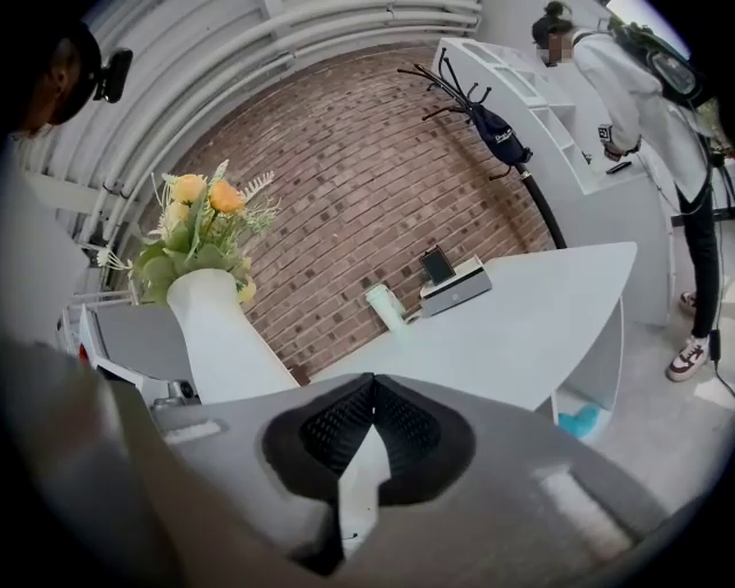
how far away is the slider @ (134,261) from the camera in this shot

Not visible.

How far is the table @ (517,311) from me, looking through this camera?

Around 32 cm.

